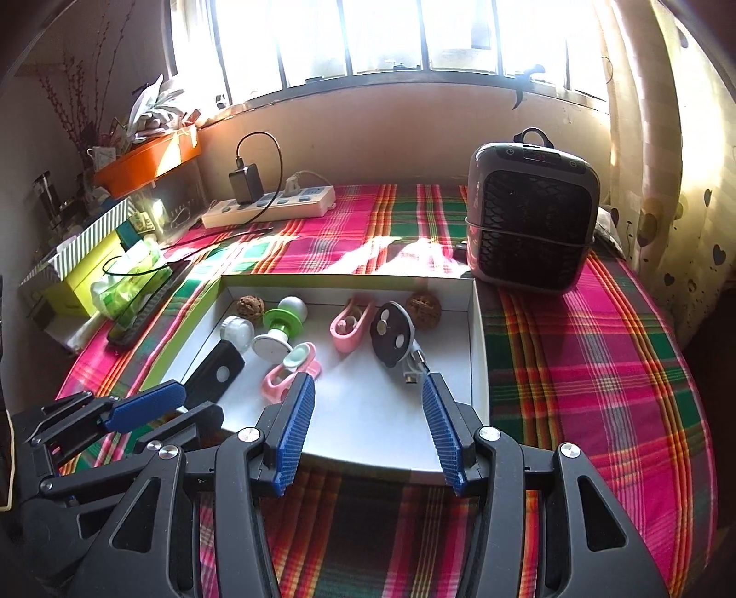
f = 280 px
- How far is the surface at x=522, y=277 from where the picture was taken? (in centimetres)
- Maybe 22.3 centimetres.
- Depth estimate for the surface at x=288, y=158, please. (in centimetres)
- 51.5 centimetres or so.
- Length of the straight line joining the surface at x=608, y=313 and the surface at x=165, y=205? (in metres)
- roughly 0.753 metres
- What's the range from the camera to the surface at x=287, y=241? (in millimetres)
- Approximately 360 millimetres.
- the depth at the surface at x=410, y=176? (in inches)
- 19.6 inches.
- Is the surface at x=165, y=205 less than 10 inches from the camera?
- nope
